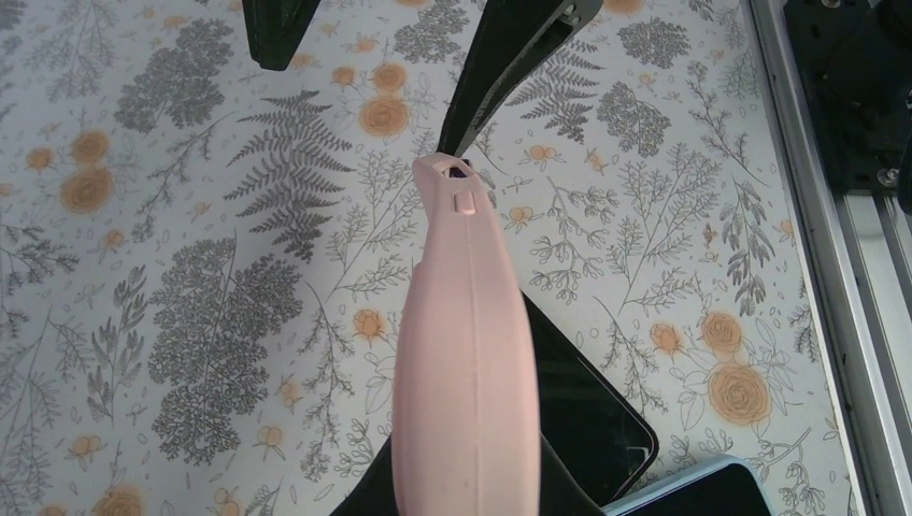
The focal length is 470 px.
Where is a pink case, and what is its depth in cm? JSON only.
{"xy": [467, 441], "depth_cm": 6.5}
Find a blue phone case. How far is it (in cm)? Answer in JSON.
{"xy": [666, 486], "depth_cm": 26.1}
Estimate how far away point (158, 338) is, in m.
0.318
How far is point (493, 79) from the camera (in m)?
0.146
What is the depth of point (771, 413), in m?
0.298
